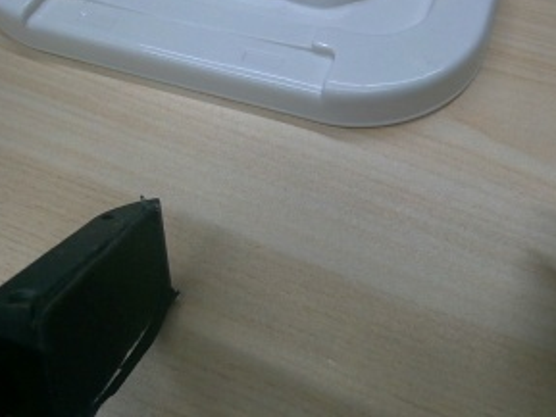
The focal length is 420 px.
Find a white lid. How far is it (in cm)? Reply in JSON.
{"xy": [243, 22], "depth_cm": 12.4}
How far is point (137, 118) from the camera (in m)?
0.119
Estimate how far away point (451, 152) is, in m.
0.113
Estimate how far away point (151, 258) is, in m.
0.075
